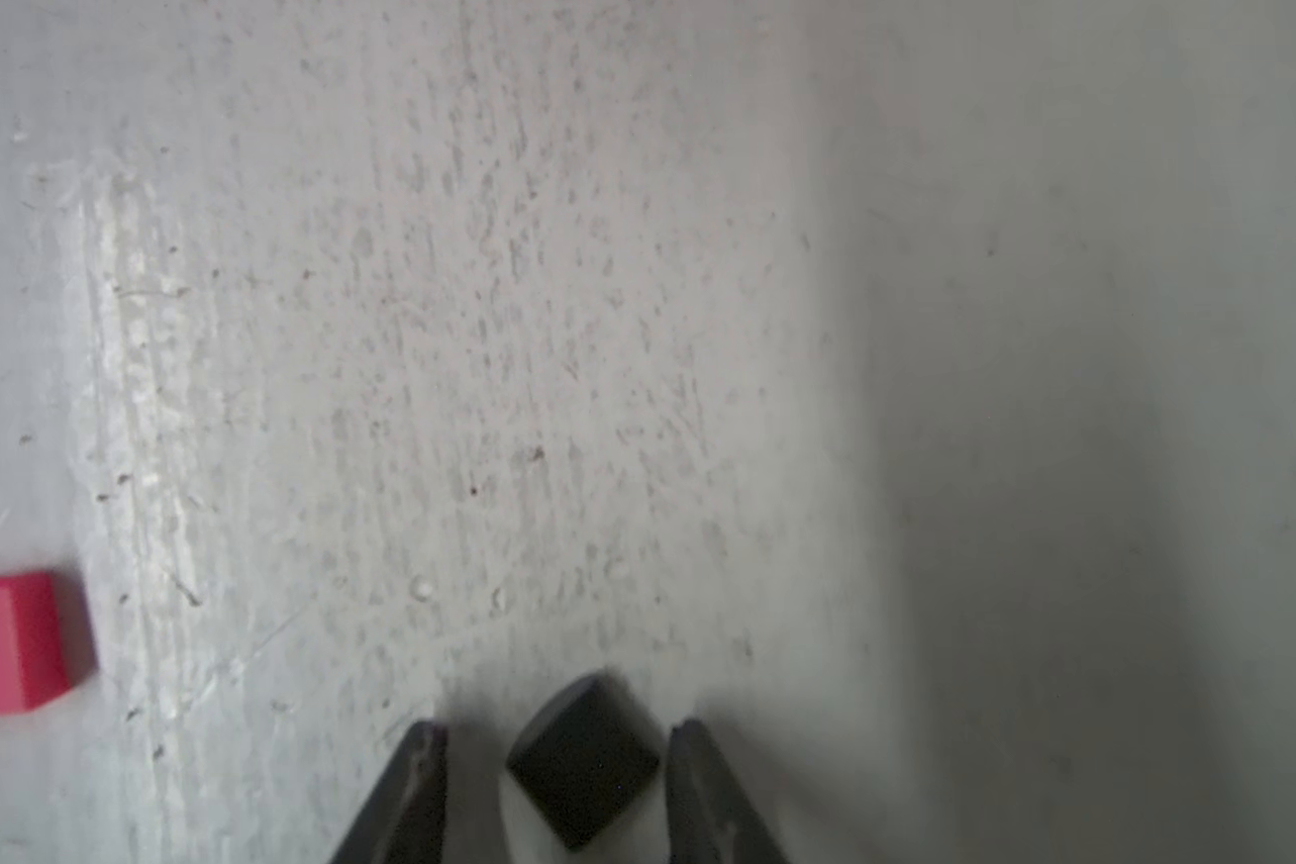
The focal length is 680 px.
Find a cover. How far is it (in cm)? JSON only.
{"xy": [584, 763], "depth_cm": 9.5}
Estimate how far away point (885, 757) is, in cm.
10.2
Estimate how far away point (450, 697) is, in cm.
9.9
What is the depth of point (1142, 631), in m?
0.105
